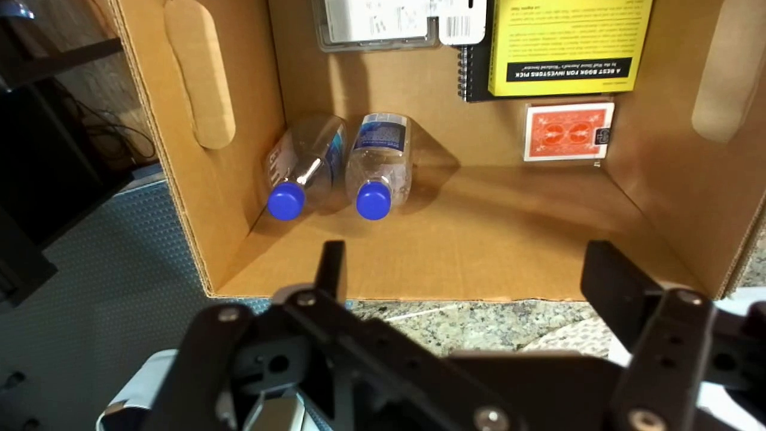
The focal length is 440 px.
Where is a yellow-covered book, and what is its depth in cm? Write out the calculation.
Pixel: (567, 42)
Edges: (492, 48), (642, 48)
Apparent span = 642 - 492 = 150 px
True span ≈ 14.3 cm
Distance from the camera = focal length · true span / apparent span = 440 · 14.3 / 150 = 41.9 cm
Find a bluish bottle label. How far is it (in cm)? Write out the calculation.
Pixel: (384, 126)
Edges: (359, 130), (405, 133)
Apparent span = √((405 - 359)² + (133 - 130)²) = 46 px
True span ≈ 4.8 cm
Distance from the camera = focal length · true span / apparent span = 440 · 4.8 / 46 = 45.9 cm
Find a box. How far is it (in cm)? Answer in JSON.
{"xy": [482, 241], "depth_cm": 40.0}
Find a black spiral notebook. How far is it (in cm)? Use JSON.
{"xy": [474, 54], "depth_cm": 47.1}
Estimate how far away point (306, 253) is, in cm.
39.6
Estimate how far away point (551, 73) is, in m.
0.45
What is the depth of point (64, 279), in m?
1.85
